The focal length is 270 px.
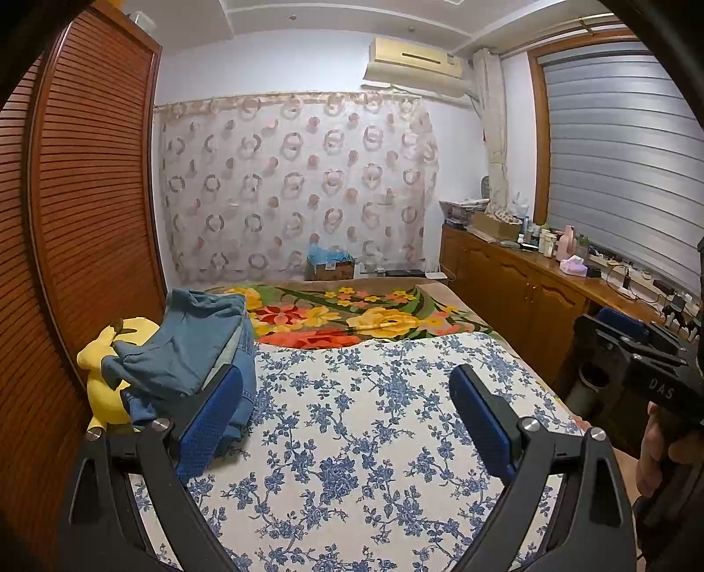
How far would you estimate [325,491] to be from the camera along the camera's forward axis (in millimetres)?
249

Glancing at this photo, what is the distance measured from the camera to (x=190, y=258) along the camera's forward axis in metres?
1.928

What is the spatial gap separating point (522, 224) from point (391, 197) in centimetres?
104.6

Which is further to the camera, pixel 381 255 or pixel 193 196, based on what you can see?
pixel 381 255

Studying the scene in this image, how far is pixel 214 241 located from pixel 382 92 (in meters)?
1.776

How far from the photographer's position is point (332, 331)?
104.0 cm

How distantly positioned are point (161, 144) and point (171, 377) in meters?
2.186

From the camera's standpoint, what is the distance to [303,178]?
1.877 m

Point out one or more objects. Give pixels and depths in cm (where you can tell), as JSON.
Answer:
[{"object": "small brown cardboard box", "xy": [330, 269], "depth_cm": 192.6}, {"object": "soft yellow plush toy", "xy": [107, 401]}]

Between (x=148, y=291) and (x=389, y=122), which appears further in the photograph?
(x=389, y=122)

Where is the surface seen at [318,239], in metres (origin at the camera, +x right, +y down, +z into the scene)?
(-0.204, -0.438, 2.073)

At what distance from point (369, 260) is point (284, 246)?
69.4 cm

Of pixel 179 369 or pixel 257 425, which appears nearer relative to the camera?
pixel 179 369

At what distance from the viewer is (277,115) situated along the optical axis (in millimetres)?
1649

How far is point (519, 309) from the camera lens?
4.631 ft

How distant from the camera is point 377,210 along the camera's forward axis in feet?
6.769

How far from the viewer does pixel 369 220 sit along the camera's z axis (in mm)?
2085

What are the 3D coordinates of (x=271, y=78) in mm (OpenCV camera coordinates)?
(-559, -1648, 1518)
